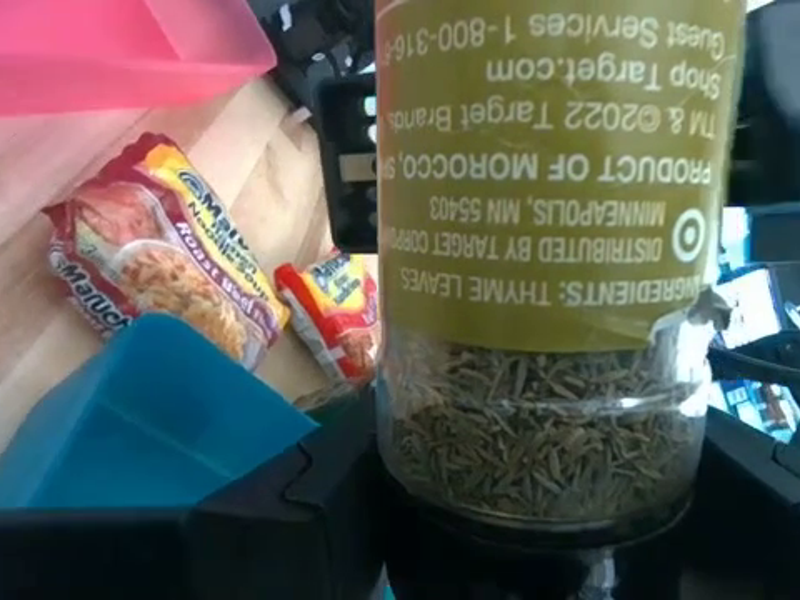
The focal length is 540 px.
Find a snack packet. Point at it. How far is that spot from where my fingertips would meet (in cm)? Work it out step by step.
Where the fingertips would meet: pixel (523, 399), depth ≈ 11.0 cm
Snack packet: pixel (149, 255), depth ≈ 25.1 cm
Forward = object depth - fingertip depth = 25.1 - 11.0 = 14.1 cm
Right of the fingertips ≈ -16.2 cm
Down from the fingertips ≈ -4.2 cm
Straight-line distance = √(forward² + right² + down²) = √(14.1² + (-16.2)² + (-4.2)²) = 21.9 cm
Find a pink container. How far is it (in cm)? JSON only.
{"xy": [34, 55], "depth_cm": 22.0}
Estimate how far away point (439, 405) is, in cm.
6.8
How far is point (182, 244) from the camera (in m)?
0.272
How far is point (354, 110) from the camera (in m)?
0.180
